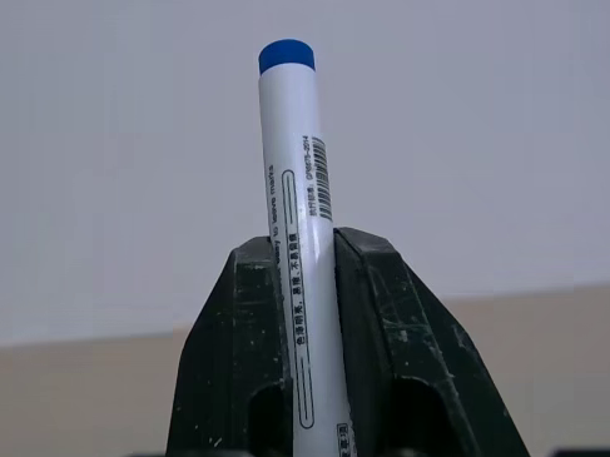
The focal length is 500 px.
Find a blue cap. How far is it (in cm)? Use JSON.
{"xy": [282, 51], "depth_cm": 10.8}
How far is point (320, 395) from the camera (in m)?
0.08
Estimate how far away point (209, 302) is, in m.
0.07
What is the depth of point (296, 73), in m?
0.11
